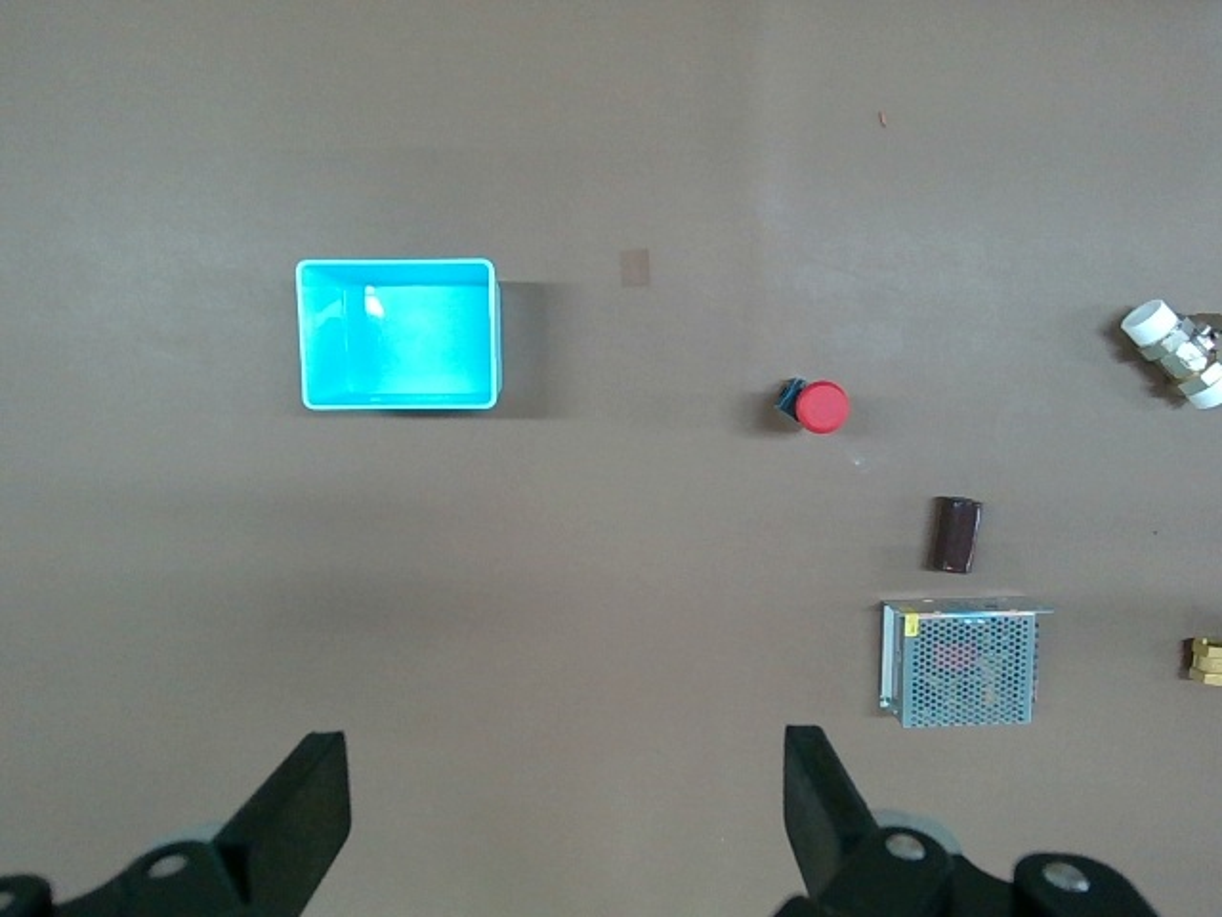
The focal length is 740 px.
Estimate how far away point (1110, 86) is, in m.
0.587
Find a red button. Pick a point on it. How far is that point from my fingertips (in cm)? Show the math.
Where the fingertips would meet: at (570, 746), depth ≈ 16.4 cm
Red button: at (821, 405), depth ≈ 54.3 cm
Ahead = object depth - fingertip depth = 54.3 - 16.4 = 37.9 cm
Right of the fingertips ≈ 16.1 cm
Down from the fingertips ≈ -10.7 cm
Straight-line distance = sqrt(ahead^2 + right^2 + down^2) = sqrt(37.9^2 + 16.1^2 + (-10.7)^2) = 42.5 cm
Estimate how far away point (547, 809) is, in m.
0.663
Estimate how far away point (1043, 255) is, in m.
0.605
